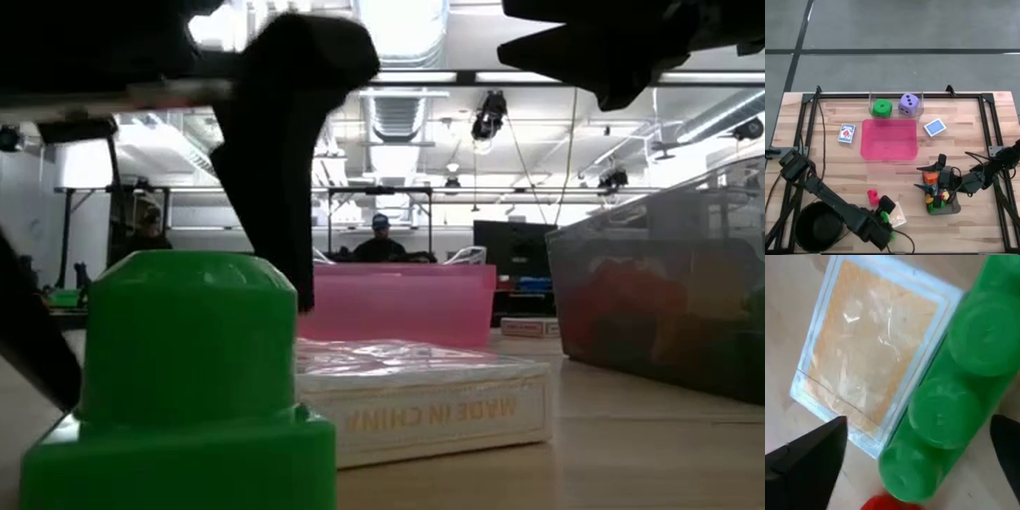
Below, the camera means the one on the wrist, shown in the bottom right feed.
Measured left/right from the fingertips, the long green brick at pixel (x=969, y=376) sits 1.3 centimetres right.
